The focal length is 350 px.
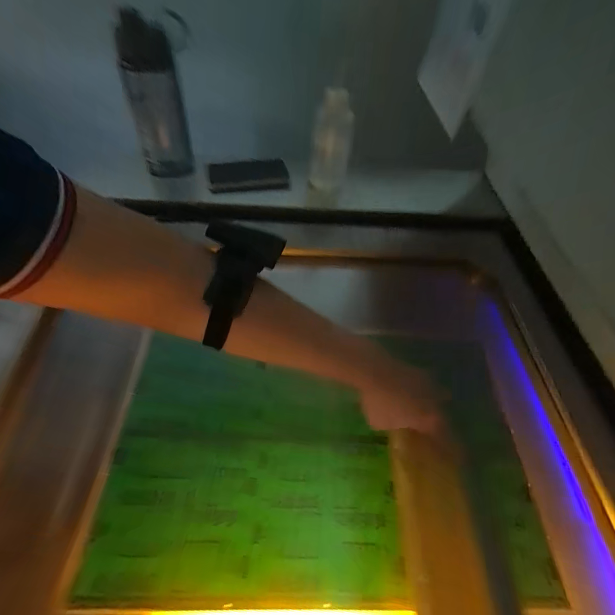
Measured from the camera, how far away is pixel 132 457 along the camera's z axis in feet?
1.36

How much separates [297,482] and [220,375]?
0.18 metres

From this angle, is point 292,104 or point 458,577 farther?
point 292,104

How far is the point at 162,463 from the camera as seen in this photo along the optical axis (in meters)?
0.42

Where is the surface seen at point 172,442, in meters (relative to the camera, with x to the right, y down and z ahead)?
(-0.168, 0.168, 0.430)

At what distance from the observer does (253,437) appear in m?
0.45

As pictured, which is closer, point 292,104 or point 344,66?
point 344,66

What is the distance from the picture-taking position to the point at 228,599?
34.3 cm

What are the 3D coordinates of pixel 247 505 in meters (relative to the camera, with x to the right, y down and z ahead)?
(-0.069, 0.228, 0.399)

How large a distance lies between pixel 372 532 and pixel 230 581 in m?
0.16

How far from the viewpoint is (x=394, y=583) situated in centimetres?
36.2

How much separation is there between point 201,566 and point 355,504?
17.7 cm

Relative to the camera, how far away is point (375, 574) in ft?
1.21

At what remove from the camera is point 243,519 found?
38.9 centimetres

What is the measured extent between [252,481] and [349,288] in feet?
1.28

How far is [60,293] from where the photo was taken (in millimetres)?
268

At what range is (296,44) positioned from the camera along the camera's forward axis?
48.3 cm

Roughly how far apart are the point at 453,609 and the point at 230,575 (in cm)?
22.3

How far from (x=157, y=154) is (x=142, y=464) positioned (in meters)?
0.53

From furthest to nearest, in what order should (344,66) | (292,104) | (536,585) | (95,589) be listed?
(292,104) → (344,66) → (536,585) → (95,589)

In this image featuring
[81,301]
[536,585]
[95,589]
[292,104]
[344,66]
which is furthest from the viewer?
[292,104]

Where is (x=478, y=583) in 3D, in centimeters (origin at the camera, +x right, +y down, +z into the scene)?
(17.0, 27.4, 34.5)
